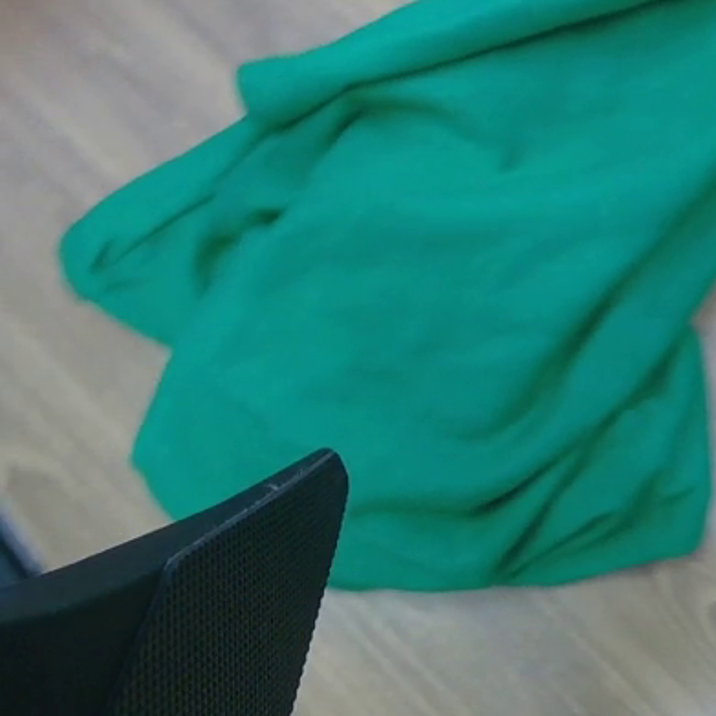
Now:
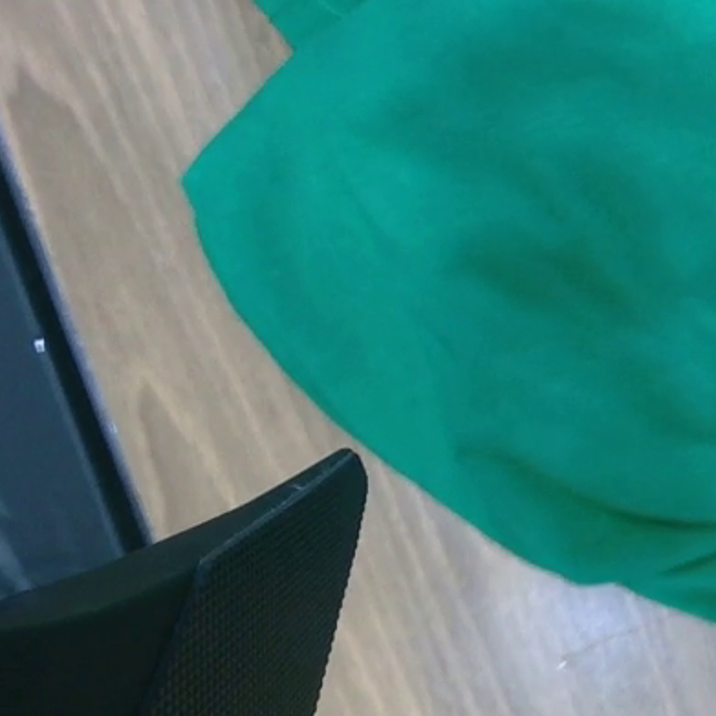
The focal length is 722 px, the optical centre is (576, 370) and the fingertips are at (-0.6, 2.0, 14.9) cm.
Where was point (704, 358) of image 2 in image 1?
[457, 382]
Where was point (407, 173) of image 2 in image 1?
[252, 366]
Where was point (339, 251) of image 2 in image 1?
[232, 439]
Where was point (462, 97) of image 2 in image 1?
[262, 311]
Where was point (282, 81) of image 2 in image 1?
[172, 364]
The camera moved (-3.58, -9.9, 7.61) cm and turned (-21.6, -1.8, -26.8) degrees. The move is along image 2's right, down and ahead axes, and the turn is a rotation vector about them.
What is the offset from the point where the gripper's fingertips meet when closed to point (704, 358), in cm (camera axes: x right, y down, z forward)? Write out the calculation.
Same point in image 1: (457, 382)
Lens distortion: small
Corrected for the turn = (457, 382) rotated by (21.6, 1.8, 26.8) degrees = (545, 53)
Parallax in y = 53 - 358 = -305 px
Pixels from centre = 53 - 370 = -317 px
Depth = (focal length * move down - pixels from centre * move ahead) / parallax = (722 * (-9.9) - (-317) * 7.61) / (-305) = (-7147.8 - (-2412.37)) / (-305) = -4735.43 / (-305) = 15.5 cm
Right of the camera = (x - centre x) * depth / focal length = (704 - 576) * 15.5 / 722 = 2.7 cm
Down from the camera = (y - centre y) * depth / focal length = (358 - 370) * 15.5 / 722 = -0.3 cm
Offset = (right, down, depth) - fingertips = (2.7, -0.3, 15.5) - (-0.6, 2.0, 14.9) = (3.3, -2.3, 0.6) cm
Between the fingers? no
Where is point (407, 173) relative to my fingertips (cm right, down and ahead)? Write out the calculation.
Same point in image 1: (252, 366)
Lens distortion: small
Corrected for the turn = (252, 366) rotated by (21.6, 1.8, 26.8) degrees = (350, -71)
Parallax in y = -71 - 173 = -244 px
Pixels from centre = -71 - 370 = -441 px
Depth = (focal length * move down - pixels from centre * move ahead) / parallax = (722 * (-9.9) - (-441) * 7.61) / (-244) = (-7147.8 - (-3356.01)) / (-244) = -3791.79 / (-244) = 15.5 cm
Right of the camera = (x - centre x) * depth / focal length = (407 - 576) * 15.5 / 722 = -3.6 cm
Down from the camera = (y - centre y) * depth / focal length = (173 - 370) * 15.5 / 722 = -4.2 cm
Offset = (right, down, depth) - fingertips = (-3.6, -4.2, 15.5) - (-0.6, 2.0, 14.9) = (-3.0, -6.2, 0.6) cm
Between the fingers? no
